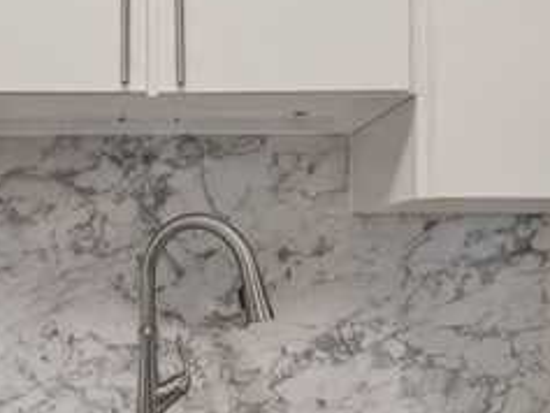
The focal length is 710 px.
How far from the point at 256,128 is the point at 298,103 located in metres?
0.20

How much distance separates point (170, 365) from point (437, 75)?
2.24 ft

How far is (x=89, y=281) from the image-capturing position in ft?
4.26

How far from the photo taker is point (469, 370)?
4.63 ft

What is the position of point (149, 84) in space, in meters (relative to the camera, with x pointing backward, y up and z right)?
(-1.01, 0.17, -0.18)

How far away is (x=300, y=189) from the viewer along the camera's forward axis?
1.38 meters

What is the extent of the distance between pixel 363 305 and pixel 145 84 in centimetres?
63

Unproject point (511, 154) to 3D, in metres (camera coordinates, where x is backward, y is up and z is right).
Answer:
(-1.08, 0.07, 0.32)

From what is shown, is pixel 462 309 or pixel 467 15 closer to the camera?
pixel 467 15

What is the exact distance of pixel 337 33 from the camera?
1.05 metres

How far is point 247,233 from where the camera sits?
1.35 m

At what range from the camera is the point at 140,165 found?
52.4 inches

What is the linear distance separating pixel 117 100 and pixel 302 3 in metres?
0.30

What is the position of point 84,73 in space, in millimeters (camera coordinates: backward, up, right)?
(-987, 188, -272)

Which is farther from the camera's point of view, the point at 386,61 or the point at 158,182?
the point at 158,182

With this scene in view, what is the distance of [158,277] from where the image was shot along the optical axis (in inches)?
52.0

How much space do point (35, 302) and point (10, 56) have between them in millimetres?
506

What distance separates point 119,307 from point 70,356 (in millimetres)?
132

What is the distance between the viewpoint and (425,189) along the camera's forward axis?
106cm

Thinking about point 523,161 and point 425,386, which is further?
point 425,386

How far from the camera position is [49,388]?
1265 millimetres
